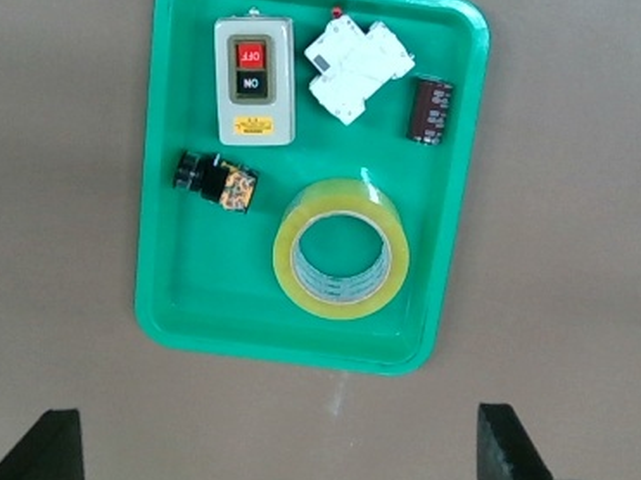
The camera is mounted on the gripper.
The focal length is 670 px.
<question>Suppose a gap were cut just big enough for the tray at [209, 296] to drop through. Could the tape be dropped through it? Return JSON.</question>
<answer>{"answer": "yes"}</answer>
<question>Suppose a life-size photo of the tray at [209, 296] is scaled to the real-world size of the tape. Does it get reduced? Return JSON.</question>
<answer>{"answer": "yes"}</answer>
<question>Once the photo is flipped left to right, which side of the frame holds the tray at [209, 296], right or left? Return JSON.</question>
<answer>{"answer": "right"}</answer>
